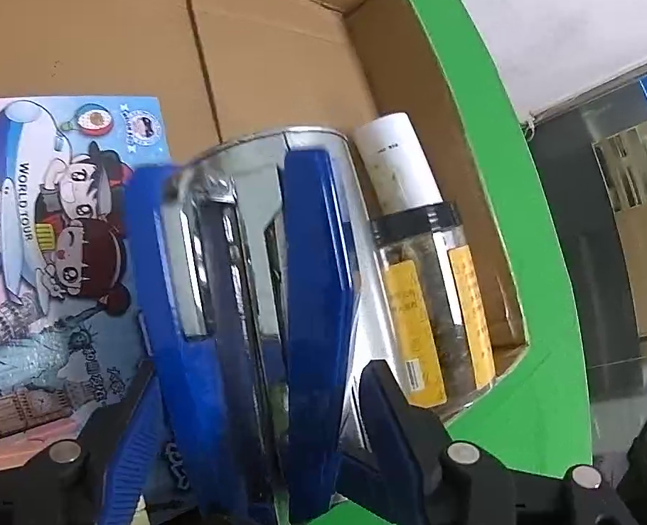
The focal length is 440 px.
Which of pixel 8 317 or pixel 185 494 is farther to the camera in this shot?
pixel 185 494

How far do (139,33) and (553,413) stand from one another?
0.59 m

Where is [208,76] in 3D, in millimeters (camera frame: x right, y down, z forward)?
(-66, -110, 236)

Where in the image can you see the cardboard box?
(34, 23)

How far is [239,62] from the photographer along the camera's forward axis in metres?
0.25

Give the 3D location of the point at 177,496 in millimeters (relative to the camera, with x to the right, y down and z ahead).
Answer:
(-51, 87, 138)

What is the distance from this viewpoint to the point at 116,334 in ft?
0.46

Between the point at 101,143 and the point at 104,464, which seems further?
the point at 101,143

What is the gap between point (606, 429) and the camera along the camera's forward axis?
2.02m

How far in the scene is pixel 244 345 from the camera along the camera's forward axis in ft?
0.37

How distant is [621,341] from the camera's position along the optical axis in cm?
195.3

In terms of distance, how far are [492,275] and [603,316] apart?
2262 mm

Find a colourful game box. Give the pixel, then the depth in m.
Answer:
(6,242), 0.118 m

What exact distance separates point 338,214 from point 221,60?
0.20 metres

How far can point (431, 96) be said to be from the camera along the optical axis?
0.31 m

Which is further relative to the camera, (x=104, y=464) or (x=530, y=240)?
(x=530, y=240)

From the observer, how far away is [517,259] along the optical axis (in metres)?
0.49

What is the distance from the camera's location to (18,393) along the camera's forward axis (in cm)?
11.1

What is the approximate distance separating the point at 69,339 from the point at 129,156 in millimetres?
76
